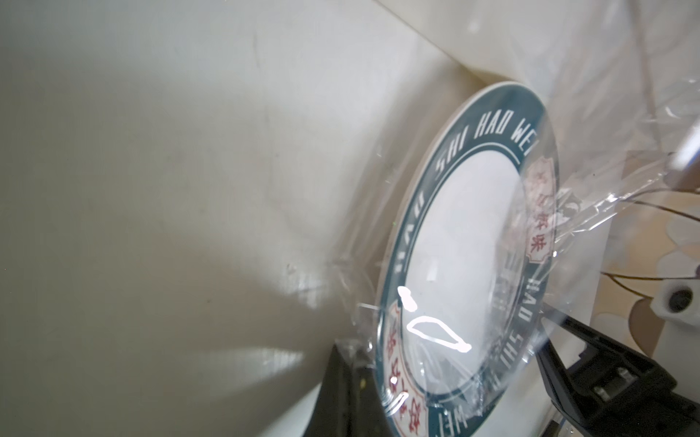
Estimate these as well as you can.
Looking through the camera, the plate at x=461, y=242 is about 5 in away.
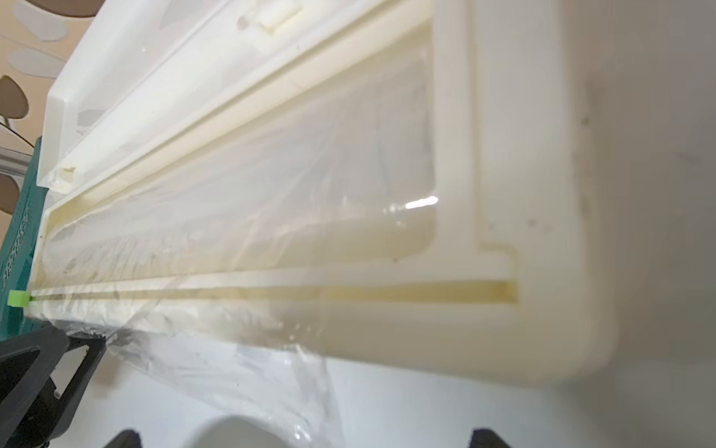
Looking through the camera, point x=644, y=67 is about 5 in away.
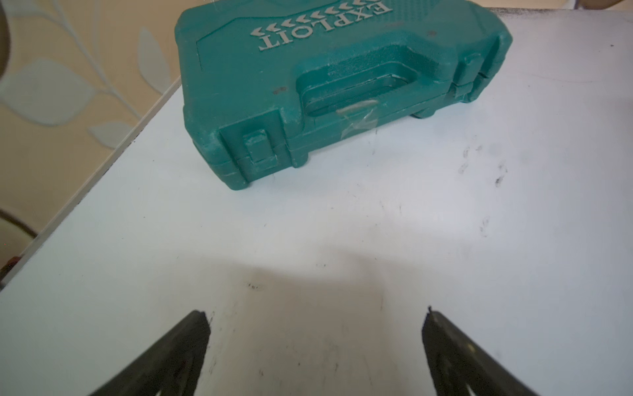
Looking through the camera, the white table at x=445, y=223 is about 6 in away.
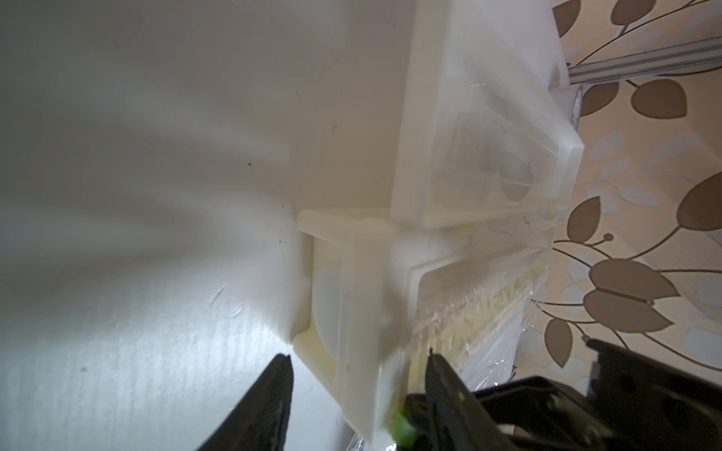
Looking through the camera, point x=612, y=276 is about 23 in away.
